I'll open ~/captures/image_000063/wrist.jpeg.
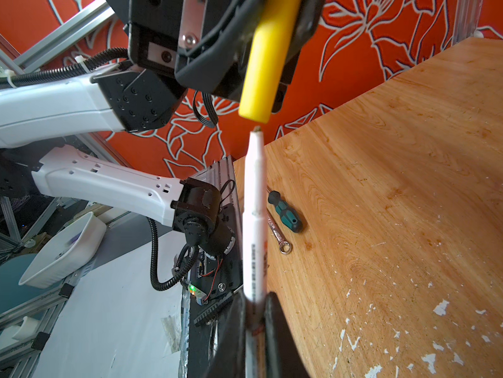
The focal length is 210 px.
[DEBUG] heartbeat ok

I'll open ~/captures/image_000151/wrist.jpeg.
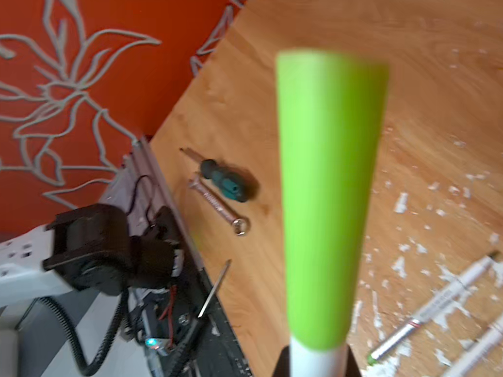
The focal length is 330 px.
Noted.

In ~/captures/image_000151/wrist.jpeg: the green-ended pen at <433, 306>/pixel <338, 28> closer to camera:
The green-ended pen at <433, 306>
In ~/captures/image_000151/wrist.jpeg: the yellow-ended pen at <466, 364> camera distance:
217 mm
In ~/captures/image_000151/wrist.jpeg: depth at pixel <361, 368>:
279 mm
